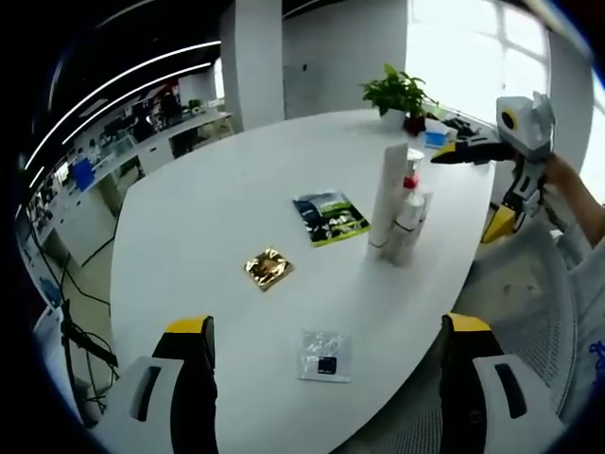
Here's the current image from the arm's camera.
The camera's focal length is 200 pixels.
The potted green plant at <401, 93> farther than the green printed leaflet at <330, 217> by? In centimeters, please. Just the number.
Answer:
39.9
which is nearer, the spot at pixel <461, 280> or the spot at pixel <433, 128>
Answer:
spot at pixel <461, 280>
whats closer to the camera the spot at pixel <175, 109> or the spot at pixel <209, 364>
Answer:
spot at pixel <209, 364>
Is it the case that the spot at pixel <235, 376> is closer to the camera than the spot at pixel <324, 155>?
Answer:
yes
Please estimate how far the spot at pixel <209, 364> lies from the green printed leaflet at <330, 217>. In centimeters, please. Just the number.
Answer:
34.9
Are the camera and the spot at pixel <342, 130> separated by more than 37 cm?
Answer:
yes
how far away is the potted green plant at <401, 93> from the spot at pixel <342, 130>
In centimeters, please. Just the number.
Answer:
39.5
